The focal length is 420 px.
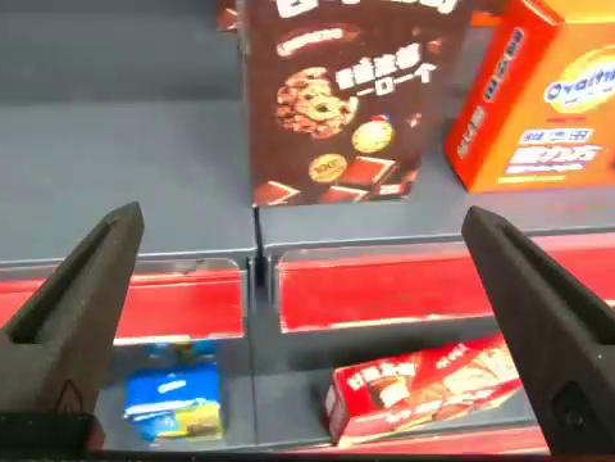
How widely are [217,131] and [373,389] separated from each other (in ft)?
1.157

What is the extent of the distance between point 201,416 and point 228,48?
0.385 m

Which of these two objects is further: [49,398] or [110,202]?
[110,202]

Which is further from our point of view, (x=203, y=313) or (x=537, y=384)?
(x=203, y=313)

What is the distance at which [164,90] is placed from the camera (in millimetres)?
301

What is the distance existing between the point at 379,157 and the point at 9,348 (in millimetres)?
186

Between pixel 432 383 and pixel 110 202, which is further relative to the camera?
pixel 432 383

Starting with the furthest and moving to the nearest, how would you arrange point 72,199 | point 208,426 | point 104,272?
point 208,426
point 72,199
point 104,272

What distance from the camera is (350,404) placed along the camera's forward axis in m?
0.475

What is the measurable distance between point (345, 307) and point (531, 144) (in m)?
0.133

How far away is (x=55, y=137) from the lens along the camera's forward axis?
25.9cm

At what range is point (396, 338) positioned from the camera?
2.054 ft

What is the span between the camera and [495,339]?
1.756 feet

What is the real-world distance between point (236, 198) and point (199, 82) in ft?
0.406

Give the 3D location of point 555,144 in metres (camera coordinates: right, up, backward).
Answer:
(0.133, 0.047, -0.234)

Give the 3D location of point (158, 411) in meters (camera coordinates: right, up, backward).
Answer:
(-0.159, -0.191, -0.430)

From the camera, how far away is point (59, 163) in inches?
9.64

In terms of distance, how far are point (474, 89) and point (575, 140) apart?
60 mm

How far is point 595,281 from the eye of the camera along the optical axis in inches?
9.94

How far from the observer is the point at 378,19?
0.549 feet

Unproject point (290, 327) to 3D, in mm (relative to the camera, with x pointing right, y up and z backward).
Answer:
(-10, -53, -229)

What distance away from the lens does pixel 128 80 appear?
306 mm

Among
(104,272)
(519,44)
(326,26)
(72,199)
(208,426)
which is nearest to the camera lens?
(104,272)
